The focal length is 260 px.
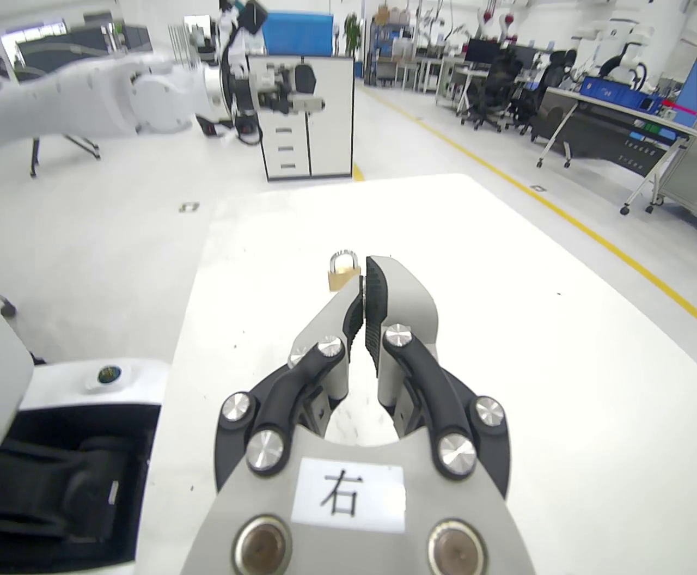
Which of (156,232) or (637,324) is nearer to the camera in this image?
(637,324)

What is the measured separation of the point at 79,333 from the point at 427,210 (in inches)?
63.04

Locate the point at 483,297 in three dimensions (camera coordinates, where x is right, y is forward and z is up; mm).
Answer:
(173, 346, -26)

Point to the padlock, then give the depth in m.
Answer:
(344,271), 0.350 m

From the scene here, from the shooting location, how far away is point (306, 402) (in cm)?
7.5

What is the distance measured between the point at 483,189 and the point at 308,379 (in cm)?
63.4

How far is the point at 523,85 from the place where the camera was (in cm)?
338.9

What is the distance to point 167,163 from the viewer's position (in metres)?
2.622

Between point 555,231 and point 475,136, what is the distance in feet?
7.333

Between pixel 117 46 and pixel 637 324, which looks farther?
pixel 117 46

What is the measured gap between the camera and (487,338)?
296mm

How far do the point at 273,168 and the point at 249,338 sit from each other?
81.01 inches

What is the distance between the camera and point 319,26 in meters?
1.600

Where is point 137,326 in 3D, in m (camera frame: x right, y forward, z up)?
(-0.991, 1.140, -0.225)

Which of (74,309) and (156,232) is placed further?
(156,232)

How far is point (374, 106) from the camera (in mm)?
4245

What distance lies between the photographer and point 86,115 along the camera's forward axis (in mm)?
2957

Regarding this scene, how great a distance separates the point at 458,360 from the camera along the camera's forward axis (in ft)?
0.909
